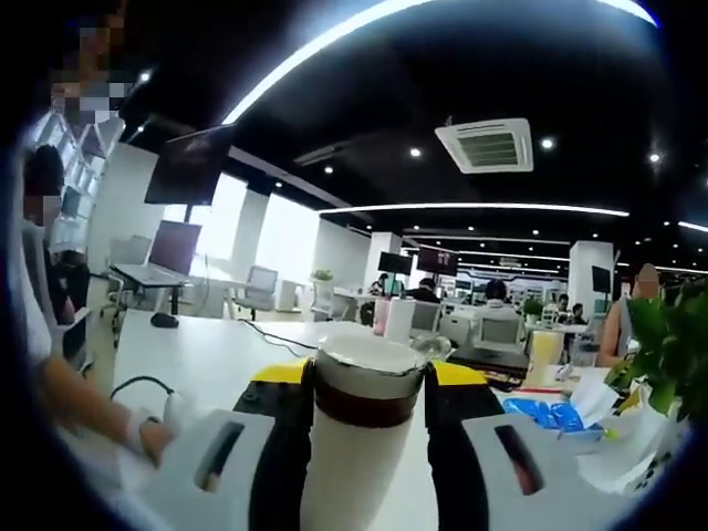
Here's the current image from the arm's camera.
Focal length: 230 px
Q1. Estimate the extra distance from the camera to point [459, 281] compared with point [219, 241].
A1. About 5.0 feet.

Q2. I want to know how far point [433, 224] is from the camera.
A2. Point [433, 224] sits about 19.1 feet away.

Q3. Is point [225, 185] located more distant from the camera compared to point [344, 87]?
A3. yep

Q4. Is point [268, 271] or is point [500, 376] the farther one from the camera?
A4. The farther one is point [268, 271].

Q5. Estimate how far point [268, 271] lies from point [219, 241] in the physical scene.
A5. Straight line: 5.6 feet.

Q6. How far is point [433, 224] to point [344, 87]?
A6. Approximately 14.2 feet.

